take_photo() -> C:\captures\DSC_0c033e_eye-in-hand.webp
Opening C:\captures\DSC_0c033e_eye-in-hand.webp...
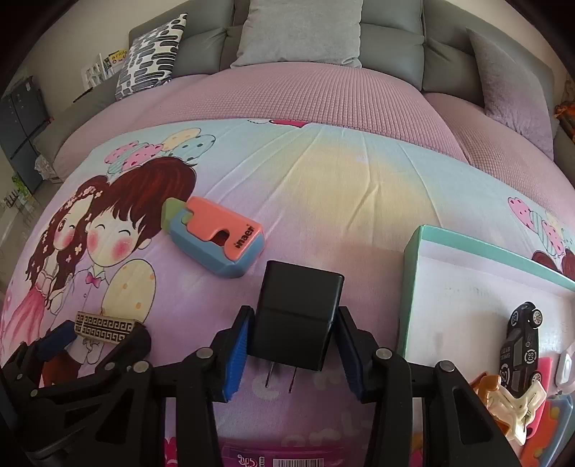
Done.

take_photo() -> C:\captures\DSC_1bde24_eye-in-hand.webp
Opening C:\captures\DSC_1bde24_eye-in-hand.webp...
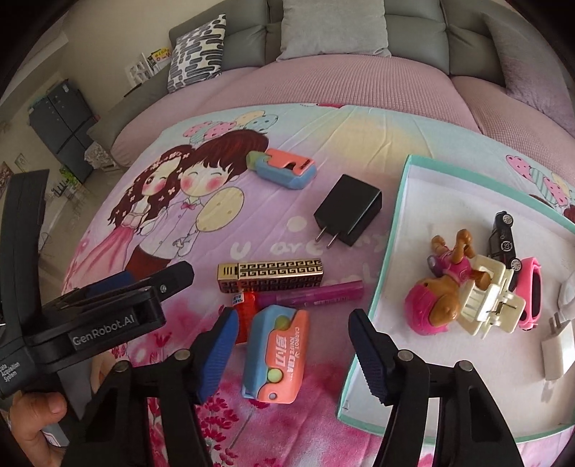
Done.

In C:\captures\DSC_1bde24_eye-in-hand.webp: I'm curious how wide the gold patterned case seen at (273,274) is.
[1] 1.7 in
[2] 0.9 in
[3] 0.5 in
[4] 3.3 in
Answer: [2]
